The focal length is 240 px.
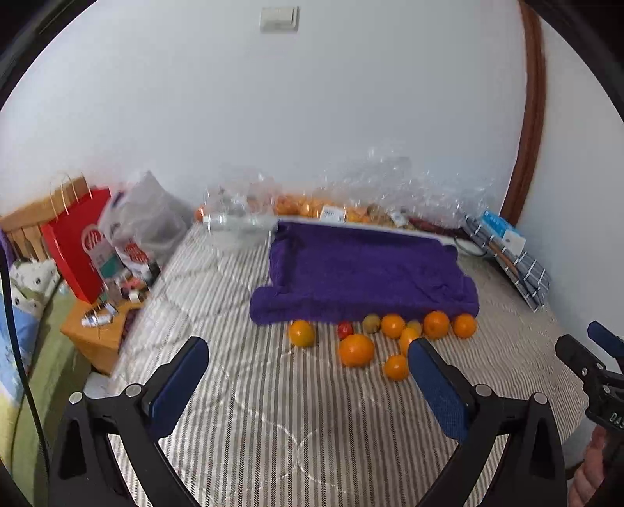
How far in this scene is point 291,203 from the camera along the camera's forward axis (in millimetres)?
557

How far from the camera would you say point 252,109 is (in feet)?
1.548

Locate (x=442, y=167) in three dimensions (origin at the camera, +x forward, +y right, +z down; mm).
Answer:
(562, 382, -293)

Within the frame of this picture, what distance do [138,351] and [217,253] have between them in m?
0.238

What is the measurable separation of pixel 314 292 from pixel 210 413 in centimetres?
22.7

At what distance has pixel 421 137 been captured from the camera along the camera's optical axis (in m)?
0.517

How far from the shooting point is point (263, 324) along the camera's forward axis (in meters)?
0.315

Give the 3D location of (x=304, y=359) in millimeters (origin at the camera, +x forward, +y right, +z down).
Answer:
(280, -5, 109)

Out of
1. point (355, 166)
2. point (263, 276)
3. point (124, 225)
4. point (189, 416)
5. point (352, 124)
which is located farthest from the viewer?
point (355, 166)

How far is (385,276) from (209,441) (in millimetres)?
365

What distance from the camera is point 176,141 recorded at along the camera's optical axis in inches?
19.54

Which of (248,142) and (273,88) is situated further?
(248,142)

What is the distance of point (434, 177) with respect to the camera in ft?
1.753

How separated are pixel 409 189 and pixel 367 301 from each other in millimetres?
388

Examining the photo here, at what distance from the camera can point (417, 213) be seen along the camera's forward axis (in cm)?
52.2

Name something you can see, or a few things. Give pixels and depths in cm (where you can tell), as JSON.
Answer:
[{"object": "red paper shopping bag", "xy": [74, 254]}, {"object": "small wooden nightstand", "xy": [97, 331]}, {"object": "grey plastic bag", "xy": [144, 222], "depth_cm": 46.5}]

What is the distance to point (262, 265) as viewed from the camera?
0.418m
